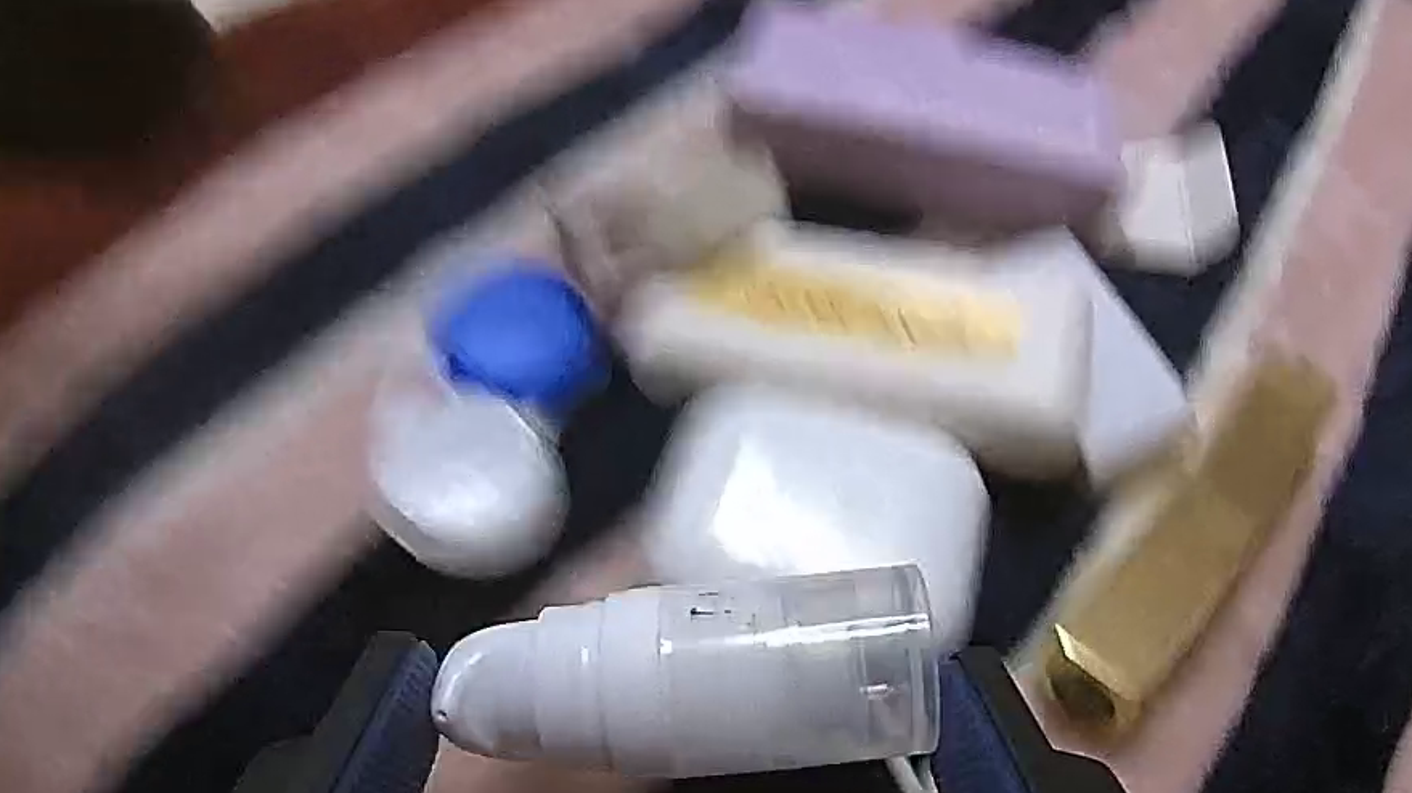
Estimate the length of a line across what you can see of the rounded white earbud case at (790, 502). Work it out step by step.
True size ≈ 5.5 cm
Edge pixels: (663, 472), (984, 549)
Size in the image = √((984 − 663)² + (549 − 472)²) = 330 px
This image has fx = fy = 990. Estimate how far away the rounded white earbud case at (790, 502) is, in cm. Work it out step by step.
Depth = focal length × true size / size in the image = 990 × 5.5 / 330 = 16.5 cm
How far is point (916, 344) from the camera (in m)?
0.17
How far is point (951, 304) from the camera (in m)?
0.17
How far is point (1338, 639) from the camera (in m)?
0.15
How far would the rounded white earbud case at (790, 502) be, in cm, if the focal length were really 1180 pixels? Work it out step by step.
Depth = focal length × true size / size in the image = 1180 × 5.5 / 330 = 19.7 cm
